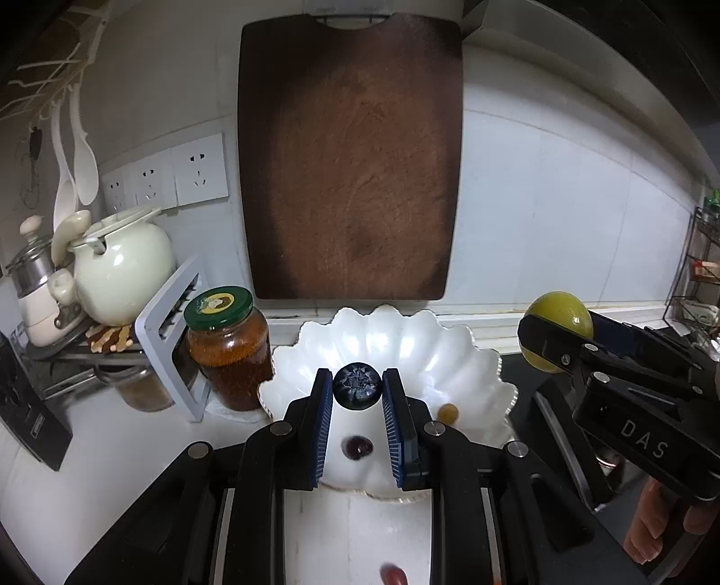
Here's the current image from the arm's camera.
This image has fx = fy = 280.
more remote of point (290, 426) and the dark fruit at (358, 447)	dark fruit at (358, 447)
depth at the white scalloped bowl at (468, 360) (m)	0.348
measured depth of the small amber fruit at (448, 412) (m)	0.293
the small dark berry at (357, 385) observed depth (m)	0.117
